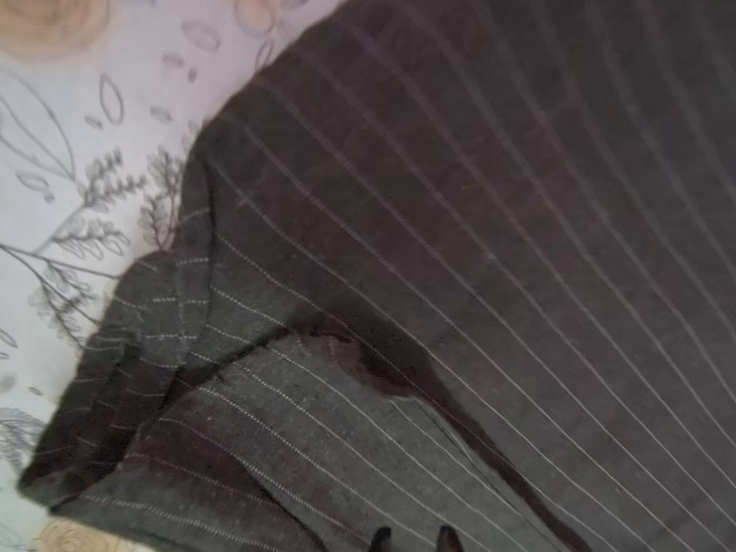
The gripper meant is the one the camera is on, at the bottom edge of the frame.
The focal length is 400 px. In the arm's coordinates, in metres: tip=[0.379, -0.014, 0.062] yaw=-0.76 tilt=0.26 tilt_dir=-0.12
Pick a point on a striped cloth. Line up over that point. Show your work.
Striped cloth: pixel (569, 290)
Spot straight below the gripper: (384, 433)
Gap right in the picture ≈ 0.067 m
Gap up in the picture ≈ 0.044 m
Picture right, in the arm's axes = (cos(yaw), sin(yaw)) = (cos(-0.76), sin(-0.76)) = (0.725, -0.689)
Picture up, in the arm's axes = (-sin(yaw), cos(yaw)) = (0.689, 0.725)
Move = gap right · picture right + gap up · picture up = 0.067 · (0.725, -0.689) + 0.044 · (0.689, 0.725) = (0.079, -0.014) m
Target = tip + move = (0.379, -0.014) + (0.079, -0.014) = (0.458, -0.028) m
Distance to move = √(0.079² + (-0.014)²) = 0.080 m
Lined up already (within 0.02 m)? 0.080 ≥ 0.02, so no
